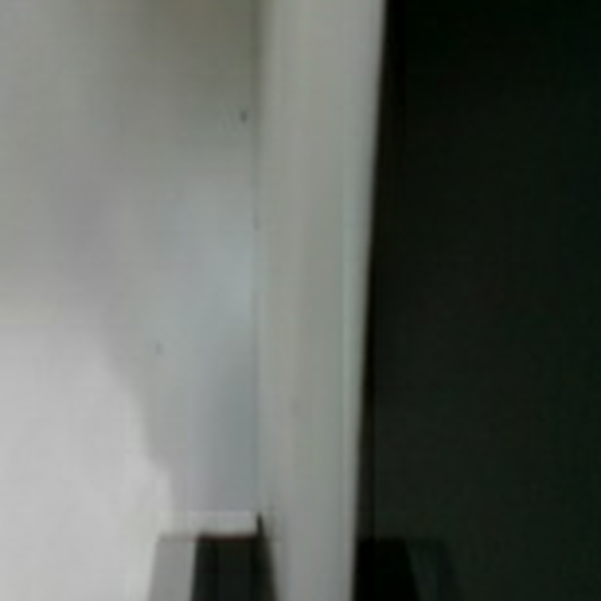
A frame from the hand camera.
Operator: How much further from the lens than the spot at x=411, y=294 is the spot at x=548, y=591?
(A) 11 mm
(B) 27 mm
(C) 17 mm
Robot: B
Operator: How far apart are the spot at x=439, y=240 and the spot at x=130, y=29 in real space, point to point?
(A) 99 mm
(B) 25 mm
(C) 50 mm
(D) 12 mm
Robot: C
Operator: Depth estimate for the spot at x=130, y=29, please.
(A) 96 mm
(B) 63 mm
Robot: B
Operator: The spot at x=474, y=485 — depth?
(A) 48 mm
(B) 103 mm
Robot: B
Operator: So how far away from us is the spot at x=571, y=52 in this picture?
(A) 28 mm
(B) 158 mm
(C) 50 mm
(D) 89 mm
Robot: D
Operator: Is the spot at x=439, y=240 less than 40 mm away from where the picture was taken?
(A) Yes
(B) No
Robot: B
